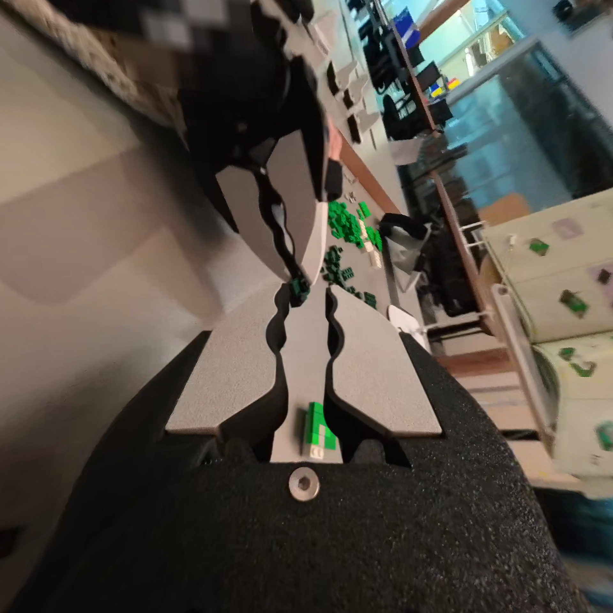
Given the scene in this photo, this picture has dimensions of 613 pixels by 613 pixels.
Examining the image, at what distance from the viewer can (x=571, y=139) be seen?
137.05 inches

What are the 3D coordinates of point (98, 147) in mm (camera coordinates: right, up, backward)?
(-130, 100, -161)

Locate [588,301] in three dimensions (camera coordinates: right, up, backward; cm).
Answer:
(36.7, 0.6, -33.5)

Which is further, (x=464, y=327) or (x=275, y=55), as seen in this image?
(x=464, y=327)

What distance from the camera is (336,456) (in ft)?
0.799

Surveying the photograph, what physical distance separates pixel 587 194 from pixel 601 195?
14.672 ft

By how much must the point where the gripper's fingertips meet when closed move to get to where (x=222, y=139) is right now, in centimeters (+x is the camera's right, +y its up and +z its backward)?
(-5.2, 9.4, -1.6)

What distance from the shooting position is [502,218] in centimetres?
167.1

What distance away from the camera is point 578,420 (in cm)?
31.0

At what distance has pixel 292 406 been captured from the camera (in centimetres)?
22.0

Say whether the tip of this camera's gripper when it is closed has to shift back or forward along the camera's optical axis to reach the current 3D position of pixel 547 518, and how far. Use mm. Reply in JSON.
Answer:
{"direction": "forward", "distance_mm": 2510}

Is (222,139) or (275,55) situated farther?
(222,139)

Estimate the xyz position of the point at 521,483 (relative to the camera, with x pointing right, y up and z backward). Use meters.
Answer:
(0.045, -0.037, -0.054)

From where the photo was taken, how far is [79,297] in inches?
5.15

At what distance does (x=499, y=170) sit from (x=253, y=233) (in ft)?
17.552

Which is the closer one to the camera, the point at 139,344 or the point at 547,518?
the point at 139,344

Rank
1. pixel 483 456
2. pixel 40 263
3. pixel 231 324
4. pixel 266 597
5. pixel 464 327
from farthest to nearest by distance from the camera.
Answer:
pixel 464 327
pixel 40 263
pixel 231 324
pixel 483 456
pixel 266 597

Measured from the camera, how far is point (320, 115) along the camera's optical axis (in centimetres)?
13.9

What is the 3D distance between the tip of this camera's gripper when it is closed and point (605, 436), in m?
0.428

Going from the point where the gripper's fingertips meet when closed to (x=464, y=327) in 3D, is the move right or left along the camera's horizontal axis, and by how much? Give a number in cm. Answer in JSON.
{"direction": "right", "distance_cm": 113.1}

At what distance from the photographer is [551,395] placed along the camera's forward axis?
1.117ft

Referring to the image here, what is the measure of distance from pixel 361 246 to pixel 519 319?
0.830 ft

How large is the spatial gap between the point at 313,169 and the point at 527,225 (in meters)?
0.420

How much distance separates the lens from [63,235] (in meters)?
0.133

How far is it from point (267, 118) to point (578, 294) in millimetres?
438

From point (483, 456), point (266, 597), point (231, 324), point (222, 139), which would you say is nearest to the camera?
point (266, 597)

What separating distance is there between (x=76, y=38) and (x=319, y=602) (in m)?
0.275
